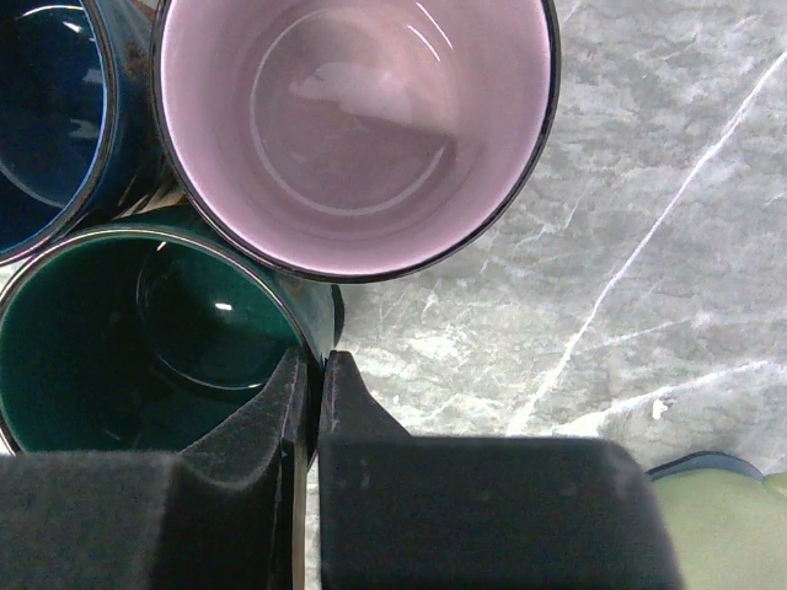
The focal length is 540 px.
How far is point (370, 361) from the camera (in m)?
0.228
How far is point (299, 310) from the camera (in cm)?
13.4
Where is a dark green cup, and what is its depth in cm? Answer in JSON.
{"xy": [144, 326], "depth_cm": 20.4}
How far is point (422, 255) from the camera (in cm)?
12.2
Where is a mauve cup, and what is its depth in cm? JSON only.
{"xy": [354, 111], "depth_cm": 18.6}
